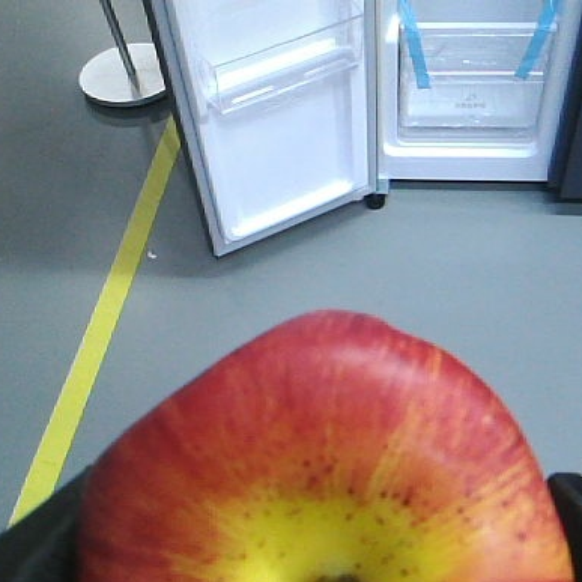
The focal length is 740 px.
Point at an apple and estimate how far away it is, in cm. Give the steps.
Location: (321, 537)
Edges: (81, 516), (557, 516)
Span in the image = 557 − 81 = 476 px
True span ≈ 6.3 cm
Distance from the camera = focal length × true span ÷ span in the image = 740 × 6.3 ÷ 476 = 9.8 cm
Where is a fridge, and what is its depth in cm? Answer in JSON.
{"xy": [312, 101], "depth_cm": 134.4}
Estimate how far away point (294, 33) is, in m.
1.226
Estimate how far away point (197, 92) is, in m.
1.194
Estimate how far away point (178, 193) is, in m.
1.707
